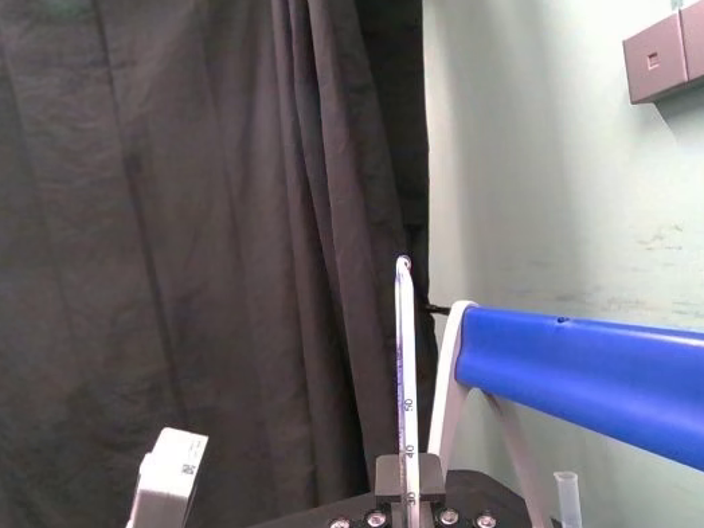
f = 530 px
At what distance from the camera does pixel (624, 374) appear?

approx. 307 millimeters

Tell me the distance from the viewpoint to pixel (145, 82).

approx. 1122 millimeters

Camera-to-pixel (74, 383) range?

approx. 1112 millimeters

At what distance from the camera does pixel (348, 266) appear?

approx. 889 millimeters

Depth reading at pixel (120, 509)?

approx. 1120 millimeters

